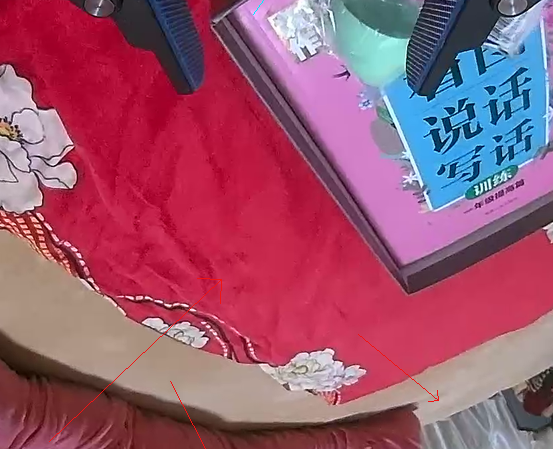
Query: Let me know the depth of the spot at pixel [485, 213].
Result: 13.0 inches
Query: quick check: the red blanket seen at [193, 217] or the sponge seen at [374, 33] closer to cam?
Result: The sponge
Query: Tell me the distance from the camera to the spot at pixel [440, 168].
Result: 10.8 inches
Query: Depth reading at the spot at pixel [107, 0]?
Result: 2.8 inches
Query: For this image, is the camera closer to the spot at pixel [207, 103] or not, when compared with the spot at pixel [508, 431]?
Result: Yes
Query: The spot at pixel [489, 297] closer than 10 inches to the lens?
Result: No
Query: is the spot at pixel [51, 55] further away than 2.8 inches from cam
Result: Yes
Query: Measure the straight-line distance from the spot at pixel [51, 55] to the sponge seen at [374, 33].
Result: 5.6 inches
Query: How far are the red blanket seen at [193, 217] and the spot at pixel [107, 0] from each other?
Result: 7.7 inches
